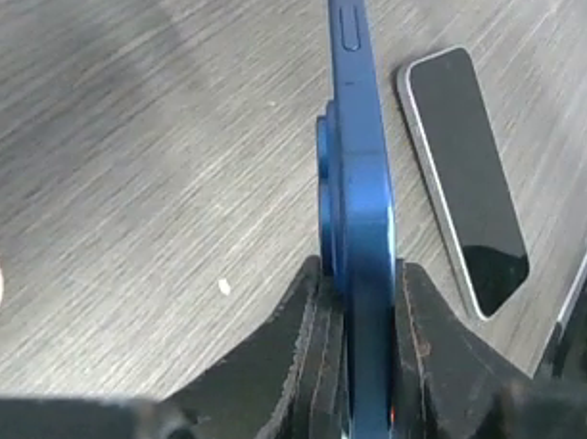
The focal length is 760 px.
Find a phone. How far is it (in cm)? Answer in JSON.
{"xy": [438, 85], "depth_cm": 40.6}
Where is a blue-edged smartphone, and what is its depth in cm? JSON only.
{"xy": [352, 152], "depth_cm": 11.7}
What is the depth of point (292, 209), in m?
0.32
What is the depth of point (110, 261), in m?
0.25
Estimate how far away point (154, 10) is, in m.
0.28
